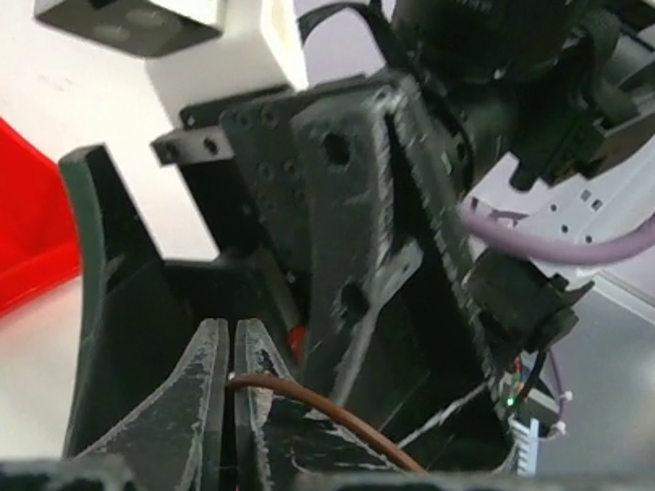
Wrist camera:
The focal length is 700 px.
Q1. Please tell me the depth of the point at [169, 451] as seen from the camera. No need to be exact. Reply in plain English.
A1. Maybe 76 mm.

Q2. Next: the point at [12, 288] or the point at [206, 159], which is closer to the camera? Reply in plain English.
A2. Pretty sure it's the point at [206, 159].

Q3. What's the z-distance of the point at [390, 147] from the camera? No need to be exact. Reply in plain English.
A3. 148 mm from the camera.

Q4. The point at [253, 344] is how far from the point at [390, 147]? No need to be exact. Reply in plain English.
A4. About 53 mm apart.

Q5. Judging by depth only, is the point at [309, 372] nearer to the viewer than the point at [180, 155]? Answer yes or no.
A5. yes

